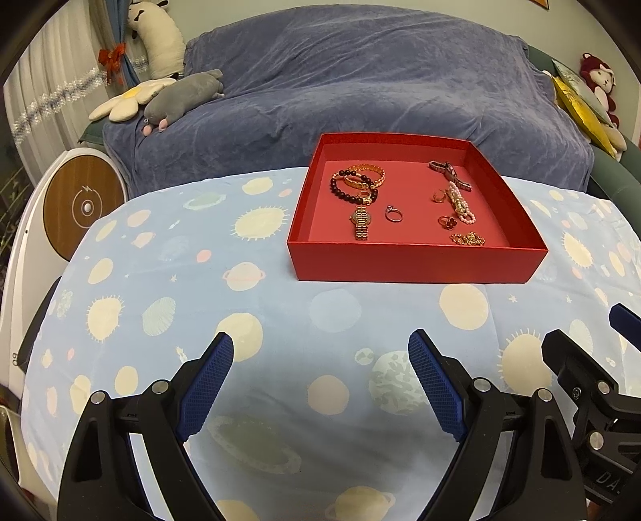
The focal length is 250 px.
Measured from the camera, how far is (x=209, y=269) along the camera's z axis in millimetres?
250

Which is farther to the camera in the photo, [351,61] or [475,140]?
[351,61]

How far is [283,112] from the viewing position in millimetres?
696

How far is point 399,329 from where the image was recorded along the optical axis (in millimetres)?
189

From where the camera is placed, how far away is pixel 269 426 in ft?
0.487

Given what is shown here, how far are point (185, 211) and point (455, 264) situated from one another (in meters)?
0.360

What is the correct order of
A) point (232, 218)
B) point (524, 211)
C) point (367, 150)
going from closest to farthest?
1. point (524, 211)
2. point (232, 218)
3. point (367, 150)

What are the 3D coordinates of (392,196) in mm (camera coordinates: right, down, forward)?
(89, -93, 298)

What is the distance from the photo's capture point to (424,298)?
0.669 ft

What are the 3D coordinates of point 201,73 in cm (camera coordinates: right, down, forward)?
(-59.1, -95.9, 82.3)

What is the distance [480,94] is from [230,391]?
1254 millimetres

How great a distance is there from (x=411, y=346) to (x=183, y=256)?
26.7cm

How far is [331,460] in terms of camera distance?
130 millimetres

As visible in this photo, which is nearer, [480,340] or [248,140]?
[480,340]

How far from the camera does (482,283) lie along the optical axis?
0.669 ft

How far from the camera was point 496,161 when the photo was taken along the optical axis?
656 millimetres

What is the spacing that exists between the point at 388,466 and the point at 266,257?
21.8 centimetres

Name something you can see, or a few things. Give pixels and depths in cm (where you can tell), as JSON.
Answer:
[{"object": "blue planet cloth", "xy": [200, 305], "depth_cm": 22.1}, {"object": "silver ring", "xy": [394, 215]}, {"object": "gold watch", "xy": [361, 225], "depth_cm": 25.1}, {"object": "gold chain", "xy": [468, 239]}, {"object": "gold bangle", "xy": [367, 174]}, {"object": "dark hair clip", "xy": [449, 172], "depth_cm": 31.0}]
